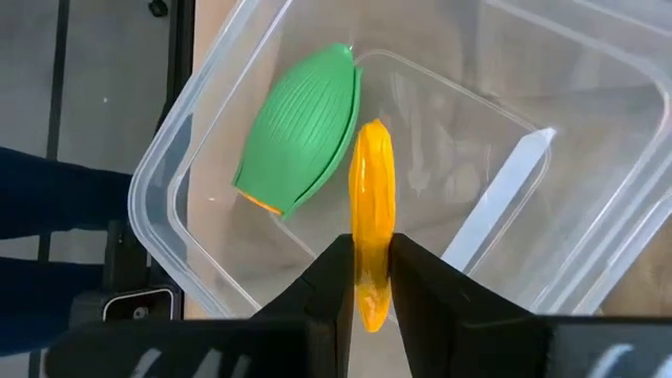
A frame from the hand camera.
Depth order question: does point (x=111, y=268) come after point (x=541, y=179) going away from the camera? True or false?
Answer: true
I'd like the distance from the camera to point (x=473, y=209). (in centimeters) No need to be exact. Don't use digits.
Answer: seventeen centimetres
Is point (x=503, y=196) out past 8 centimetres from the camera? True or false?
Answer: true
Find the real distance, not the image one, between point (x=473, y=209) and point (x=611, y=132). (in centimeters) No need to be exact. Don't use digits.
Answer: seven centimetres
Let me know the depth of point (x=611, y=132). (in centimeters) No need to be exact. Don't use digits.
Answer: fifteen centimetres
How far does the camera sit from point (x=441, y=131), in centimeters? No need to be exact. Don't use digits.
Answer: eighteen centimetres
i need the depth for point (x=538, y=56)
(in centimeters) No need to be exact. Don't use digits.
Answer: seventeen centimetres
